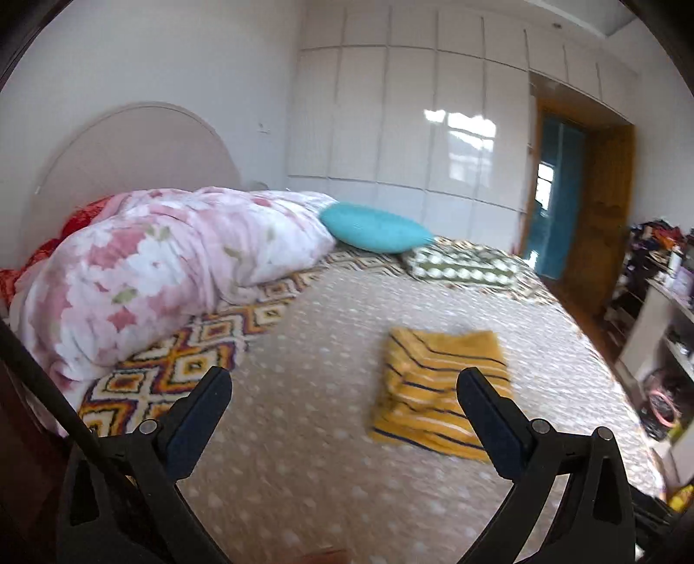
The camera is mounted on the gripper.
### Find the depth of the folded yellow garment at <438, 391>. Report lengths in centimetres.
35.7 cm

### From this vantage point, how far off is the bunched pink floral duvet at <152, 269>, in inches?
16.0 in

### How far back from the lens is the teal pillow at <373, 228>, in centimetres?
91.6 cm

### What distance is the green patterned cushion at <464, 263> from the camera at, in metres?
0.873 m

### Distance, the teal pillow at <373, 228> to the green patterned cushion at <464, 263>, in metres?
0.346 m

